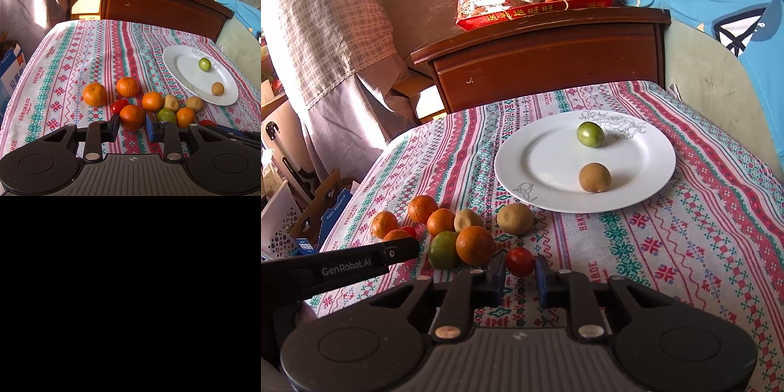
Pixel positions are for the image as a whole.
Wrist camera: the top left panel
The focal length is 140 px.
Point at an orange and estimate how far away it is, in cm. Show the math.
Location: (132, 117)
Edge pixels: (132, 104), (132, 131)
Apparent span = 131 - 104 = 27 px
Real span ≈ 2.9 cm
Depth = focal length * real span / apparent span = 140 * 2.9 / 27 = 15.0 cm
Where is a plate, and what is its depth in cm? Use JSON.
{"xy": [182, 72], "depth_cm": 28.1}
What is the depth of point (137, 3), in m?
0.381
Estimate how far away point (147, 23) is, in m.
0.428
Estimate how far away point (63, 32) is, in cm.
31.4
